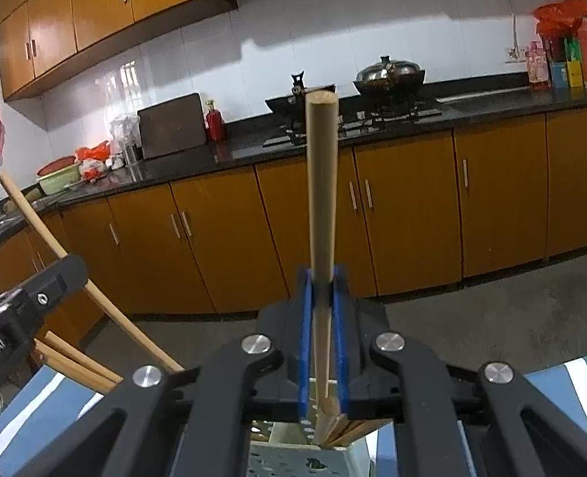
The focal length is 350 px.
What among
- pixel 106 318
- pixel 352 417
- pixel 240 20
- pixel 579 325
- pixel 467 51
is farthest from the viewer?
pixel 106 318

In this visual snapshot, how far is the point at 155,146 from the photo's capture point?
1887 millimetres

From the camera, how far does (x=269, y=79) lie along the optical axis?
1714 mm

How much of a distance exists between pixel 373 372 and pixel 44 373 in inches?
28.21

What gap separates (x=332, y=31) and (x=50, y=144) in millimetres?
2145

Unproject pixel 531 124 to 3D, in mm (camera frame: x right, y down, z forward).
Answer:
(931, -420, 1090)

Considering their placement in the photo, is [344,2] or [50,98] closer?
[344,2]

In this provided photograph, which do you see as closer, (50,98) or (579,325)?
(579,325)

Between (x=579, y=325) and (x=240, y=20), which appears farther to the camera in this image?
(x=240, y=20)

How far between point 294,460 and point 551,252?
160.9cm

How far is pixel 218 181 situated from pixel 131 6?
993 millimetres

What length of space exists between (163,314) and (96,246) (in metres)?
0.523

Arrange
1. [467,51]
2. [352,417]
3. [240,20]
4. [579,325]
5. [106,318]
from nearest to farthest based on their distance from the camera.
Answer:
[352,417]
[579,325]
[467,51]
[240,20]
[106,318]

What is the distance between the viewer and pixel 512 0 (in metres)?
1.296

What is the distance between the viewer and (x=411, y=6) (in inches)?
56.41

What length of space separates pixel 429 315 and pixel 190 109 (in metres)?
1.608

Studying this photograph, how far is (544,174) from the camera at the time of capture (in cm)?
116.3

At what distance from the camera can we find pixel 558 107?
103.6cm

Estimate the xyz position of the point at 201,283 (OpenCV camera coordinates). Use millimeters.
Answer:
(-437, 219, 1623)

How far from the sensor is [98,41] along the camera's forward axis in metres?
1.386

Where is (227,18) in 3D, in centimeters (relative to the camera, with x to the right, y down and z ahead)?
(-37.8, -116.5, 160.3)

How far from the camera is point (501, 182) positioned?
1.213m

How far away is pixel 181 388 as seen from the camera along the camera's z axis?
0.075 metres
